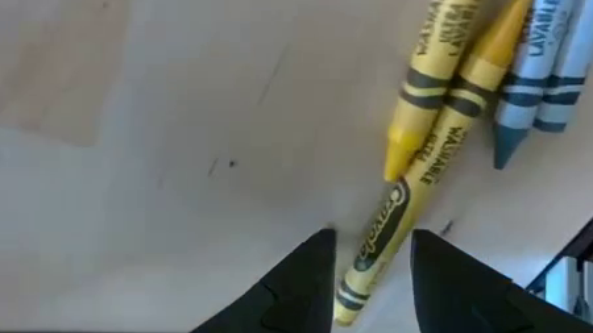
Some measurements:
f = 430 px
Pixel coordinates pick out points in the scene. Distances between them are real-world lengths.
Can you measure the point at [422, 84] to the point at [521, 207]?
approximately 2.3 in

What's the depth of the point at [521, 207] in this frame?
approximately 4.7 in

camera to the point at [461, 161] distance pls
approximately 4.1 in

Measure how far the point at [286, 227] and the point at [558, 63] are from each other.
approximately 2.8 in

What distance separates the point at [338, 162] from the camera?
approximately 3.8 in

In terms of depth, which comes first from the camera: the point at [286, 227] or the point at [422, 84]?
the point at [422, 84]

